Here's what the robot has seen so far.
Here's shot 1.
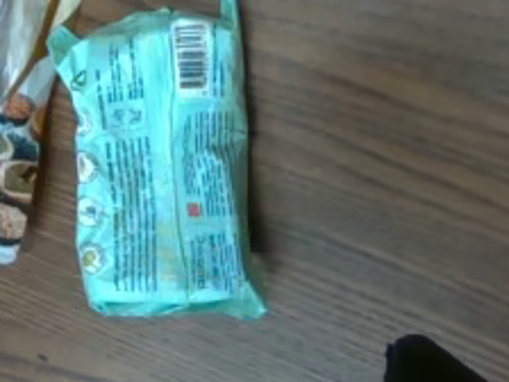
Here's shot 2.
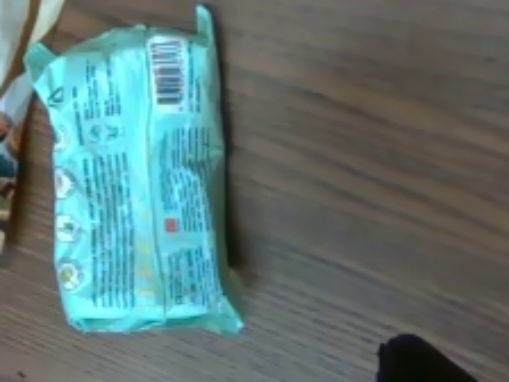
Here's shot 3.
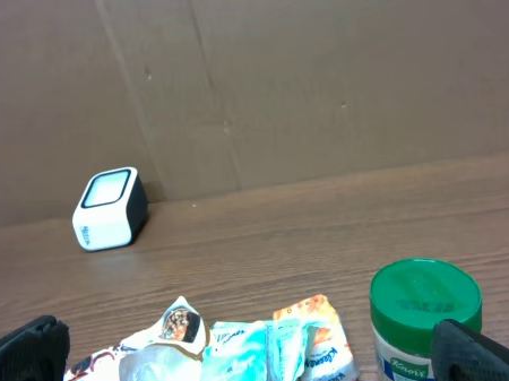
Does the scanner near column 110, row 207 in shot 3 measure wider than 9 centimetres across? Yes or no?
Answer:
Yes.
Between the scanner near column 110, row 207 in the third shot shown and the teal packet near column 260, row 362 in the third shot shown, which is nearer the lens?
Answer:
teal packet
